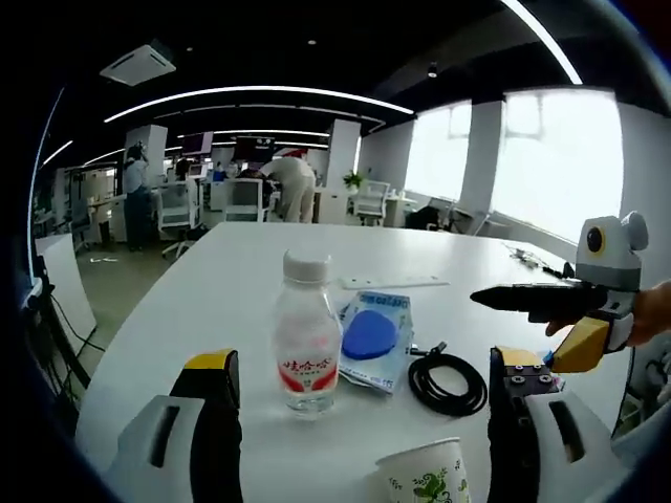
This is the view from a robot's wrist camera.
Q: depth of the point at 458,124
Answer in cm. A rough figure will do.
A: 294 cm.
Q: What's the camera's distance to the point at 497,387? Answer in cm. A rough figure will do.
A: 7 cm.
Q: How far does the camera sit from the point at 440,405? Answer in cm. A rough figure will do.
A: 21 cm.
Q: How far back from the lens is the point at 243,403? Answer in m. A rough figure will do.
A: 0.18 m.
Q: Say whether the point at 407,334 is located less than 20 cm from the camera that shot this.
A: No.
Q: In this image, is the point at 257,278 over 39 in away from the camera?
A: No.
